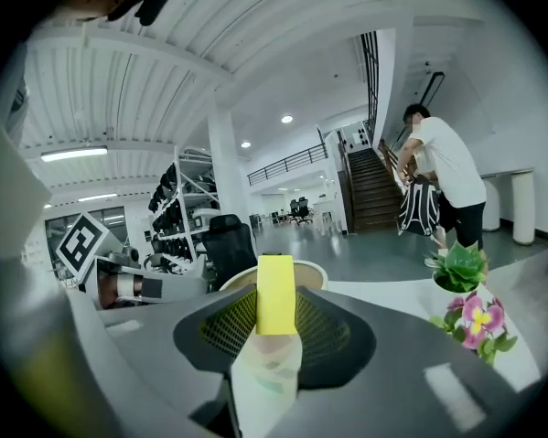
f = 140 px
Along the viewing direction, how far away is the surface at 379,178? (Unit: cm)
300.6

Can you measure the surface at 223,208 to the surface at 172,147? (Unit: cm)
204.7

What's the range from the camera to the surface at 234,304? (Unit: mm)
80

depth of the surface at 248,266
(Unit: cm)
137.8

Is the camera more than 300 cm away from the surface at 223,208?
Nope

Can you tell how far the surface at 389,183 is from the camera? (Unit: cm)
274.2

